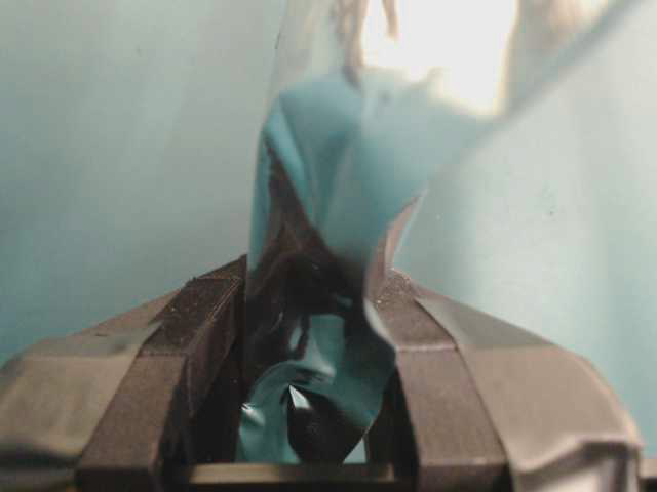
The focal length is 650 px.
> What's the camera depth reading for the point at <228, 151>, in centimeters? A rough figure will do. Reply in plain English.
The depth is 20 centimetres.
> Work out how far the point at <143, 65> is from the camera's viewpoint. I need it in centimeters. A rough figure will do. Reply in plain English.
22 centimetres from the camera.
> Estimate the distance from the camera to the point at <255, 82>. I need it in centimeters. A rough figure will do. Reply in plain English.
The point at <255, 82> sits about 22 centimetres away.
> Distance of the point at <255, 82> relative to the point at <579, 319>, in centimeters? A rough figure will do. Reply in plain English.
About 13 centimetres apart.
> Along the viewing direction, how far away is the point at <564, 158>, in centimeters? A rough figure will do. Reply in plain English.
21 centimetres, roughly.
